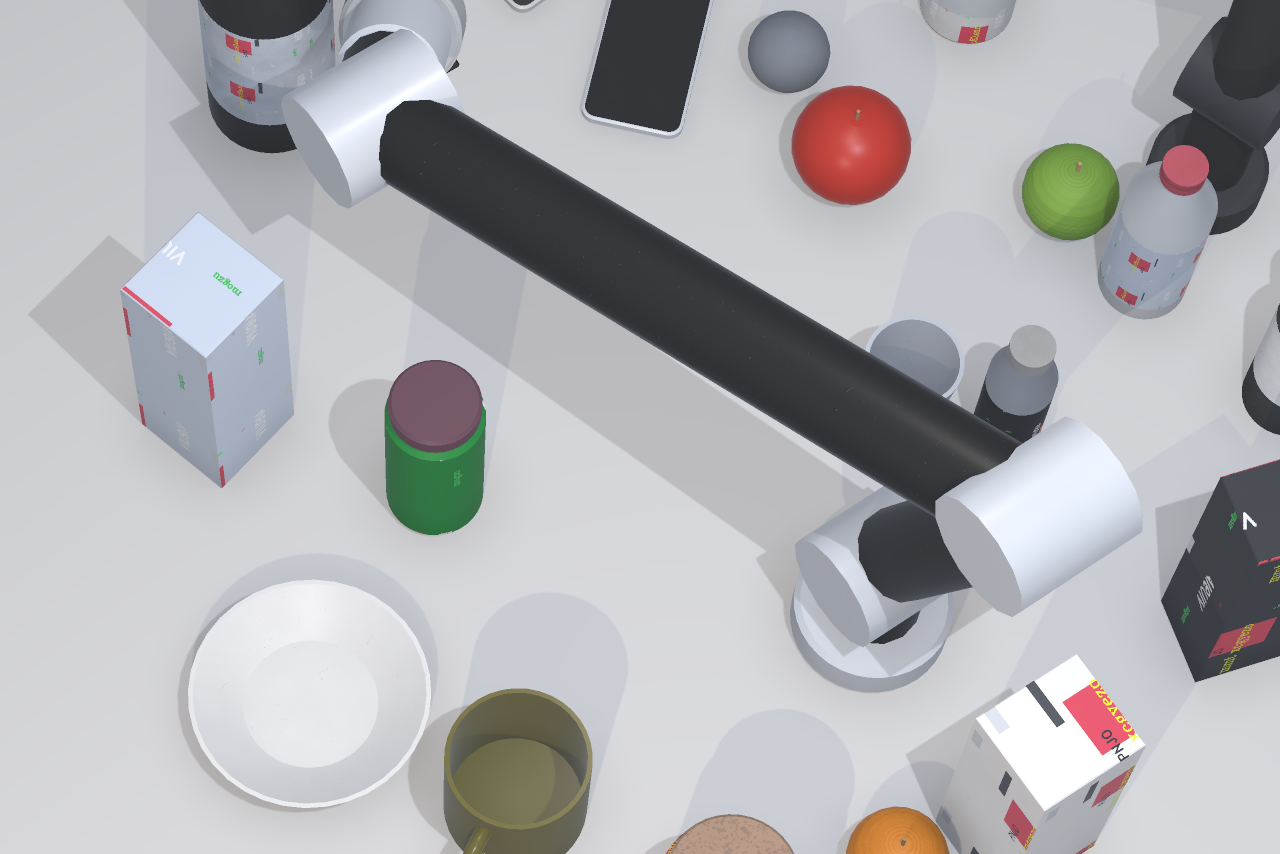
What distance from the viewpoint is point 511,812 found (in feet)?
7.907

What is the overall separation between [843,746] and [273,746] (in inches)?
14.35

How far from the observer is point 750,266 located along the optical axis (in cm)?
258.1

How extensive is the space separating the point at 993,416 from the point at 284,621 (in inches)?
18.79

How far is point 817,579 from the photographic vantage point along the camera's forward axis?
238.1 centimetres

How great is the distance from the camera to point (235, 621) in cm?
243.4

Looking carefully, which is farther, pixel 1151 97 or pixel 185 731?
pixel 1151 97

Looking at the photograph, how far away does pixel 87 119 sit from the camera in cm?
260.1

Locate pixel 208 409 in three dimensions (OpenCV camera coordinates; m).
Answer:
(-0.270, -0.011, 2.384)

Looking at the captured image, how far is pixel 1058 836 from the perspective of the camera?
2322 mm

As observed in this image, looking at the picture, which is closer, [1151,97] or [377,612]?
[377,612]

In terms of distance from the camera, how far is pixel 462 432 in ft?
7.739

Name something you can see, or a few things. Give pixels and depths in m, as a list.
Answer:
- ball [788, 51]: 2.590 m

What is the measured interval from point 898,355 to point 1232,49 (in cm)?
29.7

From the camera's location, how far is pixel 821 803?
7.964ft

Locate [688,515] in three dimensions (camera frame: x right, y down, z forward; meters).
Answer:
(0.032, 0.058, 2.504)

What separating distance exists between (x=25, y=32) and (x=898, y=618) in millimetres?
752

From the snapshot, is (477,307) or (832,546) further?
(477,307)
